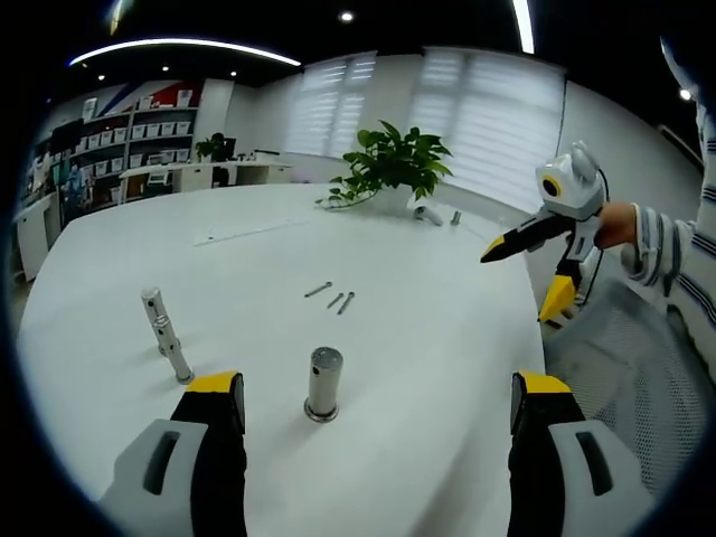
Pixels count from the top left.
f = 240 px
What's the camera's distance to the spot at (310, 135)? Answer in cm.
317.8 centimeters.
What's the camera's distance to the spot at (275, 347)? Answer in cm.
20.8 centimeters.
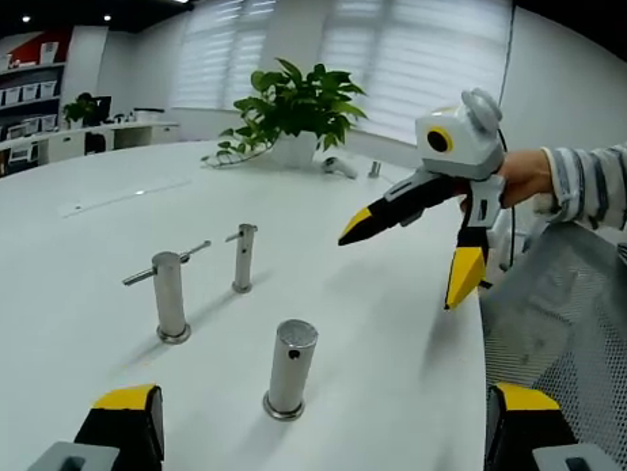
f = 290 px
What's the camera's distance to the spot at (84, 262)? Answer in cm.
24.0 centimeters.
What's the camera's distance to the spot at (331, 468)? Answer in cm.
11.8 centimeters.
